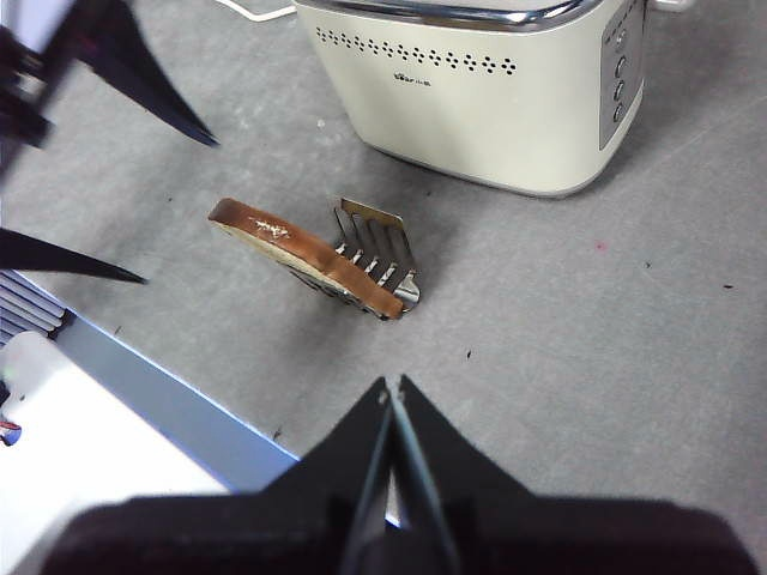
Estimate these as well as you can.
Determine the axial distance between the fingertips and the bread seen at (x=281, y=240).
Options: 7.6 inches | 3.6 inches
7.6 inches
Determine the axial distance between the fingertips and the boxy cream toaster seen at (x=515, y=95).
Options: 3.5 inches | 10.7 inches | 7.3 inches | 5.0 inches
10.7 inches
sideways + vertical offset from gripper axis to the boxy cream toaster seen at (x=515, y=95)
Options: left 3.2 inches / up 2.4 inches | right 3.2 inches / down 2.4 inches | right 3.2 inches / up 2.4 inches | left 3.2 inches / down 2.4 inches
right 3.2 inches / up 2.4 inches
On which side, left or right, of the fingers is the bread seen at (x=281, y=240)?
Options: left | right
left
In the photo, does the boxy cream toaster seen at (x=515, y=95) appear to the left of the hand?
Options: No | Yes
No
